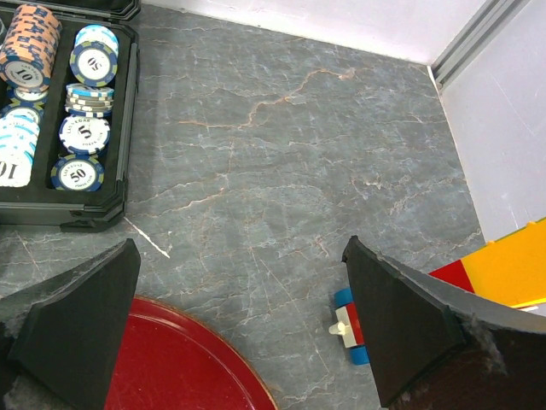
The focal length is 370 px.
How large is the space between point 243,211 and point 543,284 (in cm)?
23.8

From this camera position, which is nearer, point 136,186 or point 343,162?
point 136,186

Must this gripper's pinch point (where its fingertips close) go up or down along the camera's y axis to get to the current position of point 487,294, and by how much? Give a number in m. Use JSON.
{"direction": "down", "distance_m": 0.031}

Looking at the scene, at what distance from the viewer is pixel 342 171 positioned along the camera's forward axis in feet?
1.373

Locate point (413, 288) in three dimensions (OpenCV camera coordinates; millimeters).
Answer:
(35, 21, 95)

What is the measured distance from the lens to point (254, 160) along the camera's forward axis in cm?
39.0

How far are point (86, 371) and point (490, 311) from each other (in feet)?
0.331

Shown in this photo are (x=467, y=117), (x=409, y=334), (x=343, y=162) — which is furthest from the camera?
(x=467, y=117)

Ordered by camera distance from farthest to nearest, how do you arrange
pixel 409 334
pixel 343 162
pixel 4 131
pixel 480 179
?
1. pixel 480 179
2. pixel 343 162
3. pixel 4 131
4. pixel 409 334

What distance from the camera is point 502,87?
501 millimetres

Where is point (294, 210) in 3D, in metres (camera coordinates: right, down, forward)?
(0.021, 0.006, 0.376)

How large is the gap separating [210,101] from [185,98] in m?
0.028

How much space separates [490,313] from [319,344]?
260mm

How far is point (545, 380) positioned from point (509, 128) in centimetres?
51.1

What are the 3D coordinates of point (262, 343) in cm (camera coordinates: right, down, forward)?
(-0.9, 11.5, 30.6)

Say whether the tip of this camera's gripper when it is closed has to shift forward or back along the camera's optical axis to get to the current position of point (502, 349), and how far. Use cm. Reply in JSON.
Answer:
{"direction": "back", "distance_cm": 8.6}

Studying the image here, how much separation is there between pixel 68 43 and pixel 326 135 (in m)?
0.282

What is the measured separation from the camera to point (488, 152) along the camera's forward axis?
1.666 feet

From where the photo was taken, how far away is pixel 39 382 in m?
0.074

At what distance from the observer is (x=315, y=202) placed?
389 millimetres

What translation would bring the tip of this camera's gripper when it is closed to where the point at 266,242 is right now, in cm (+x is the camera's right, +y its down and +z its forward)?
(0.6, 1.8, 20.1)

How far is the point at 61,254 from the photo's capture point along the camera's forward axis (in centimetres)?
29.0

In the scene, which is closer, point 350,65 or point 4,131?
point 4,131

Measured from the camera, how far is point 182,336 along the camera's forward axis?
0.284 meters

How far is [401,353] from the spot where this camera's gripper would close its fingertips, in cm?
7.1

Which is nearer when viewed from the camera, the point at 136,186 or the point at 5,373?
the point at 5,373

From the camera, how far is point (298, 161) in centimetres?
40.7
